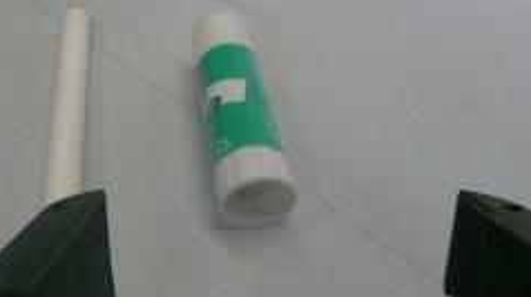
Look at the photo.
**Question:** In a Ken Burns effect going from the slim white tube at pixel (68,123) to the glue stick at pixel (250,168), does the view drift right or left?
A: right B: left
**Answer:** A

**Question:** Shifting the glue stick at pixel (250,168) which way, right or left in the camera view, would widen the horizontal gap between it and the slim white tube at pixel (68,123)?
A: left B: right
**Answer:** B

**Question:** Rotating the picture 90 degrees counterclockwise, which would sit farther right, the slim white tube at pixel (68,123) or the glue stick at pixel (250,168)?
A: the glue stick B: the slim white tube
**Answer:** A

